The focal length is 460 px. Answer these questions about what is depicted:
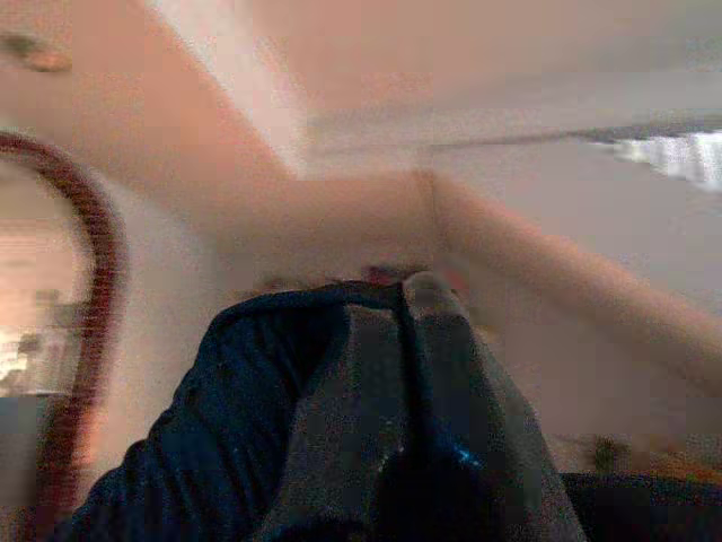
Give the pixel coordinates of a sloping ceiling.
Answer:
(475, 68)

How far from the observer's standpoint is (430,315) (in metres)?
0.075

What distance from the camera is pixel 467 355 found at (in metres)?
0.066

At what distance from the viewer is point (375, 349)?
2.71 inches

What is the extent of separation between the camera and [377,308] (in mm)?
85

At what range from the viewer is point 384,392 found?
6.2cm

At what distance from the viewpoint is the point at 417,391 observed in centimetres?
6.3

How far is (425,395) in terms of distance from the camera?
0.202 ft

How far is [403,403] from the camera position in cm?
6.1
